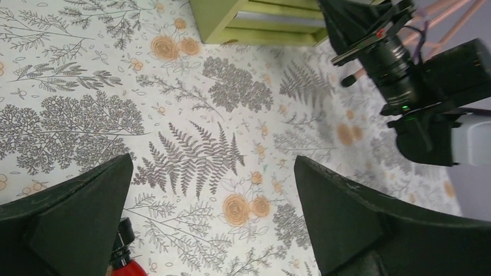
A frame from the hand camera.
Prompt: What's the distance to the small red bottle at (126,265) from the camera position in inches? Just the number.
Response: 10.0

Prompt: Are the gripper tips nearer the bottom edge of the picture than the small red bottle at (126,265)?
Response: no

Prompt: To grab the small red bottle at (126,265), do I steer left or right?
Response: left

